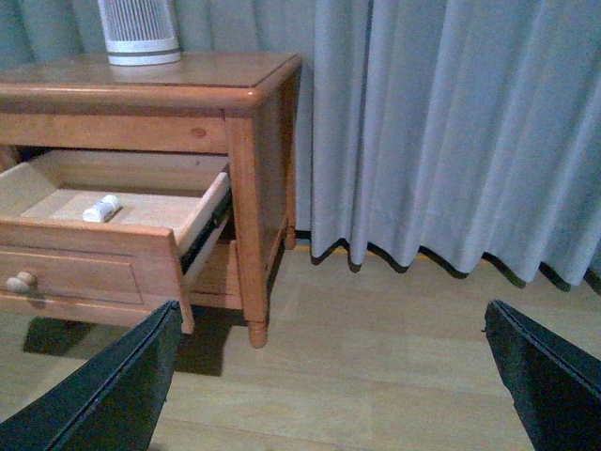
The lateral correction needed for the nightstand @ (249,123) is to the left.
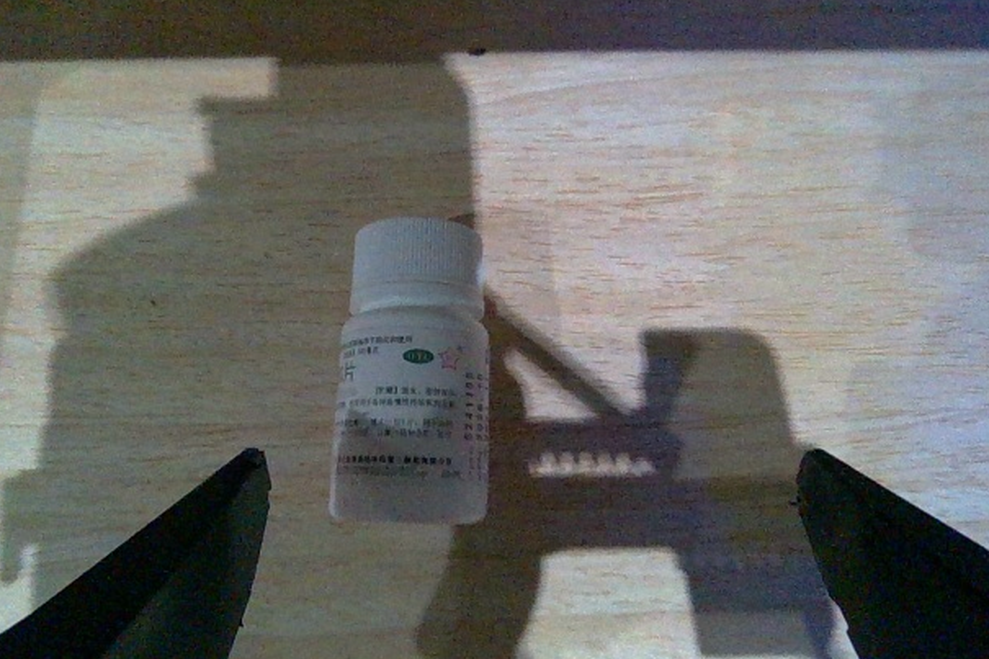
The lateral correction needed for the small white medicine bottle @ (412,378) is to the left.
